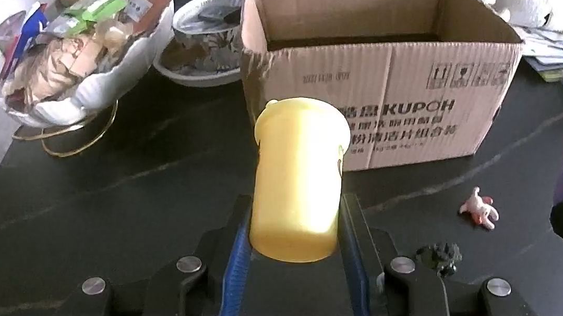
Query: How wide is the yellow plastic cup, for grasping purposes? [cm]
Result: 3.0
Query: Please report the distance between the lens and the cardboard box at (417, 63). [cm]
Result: 22.0
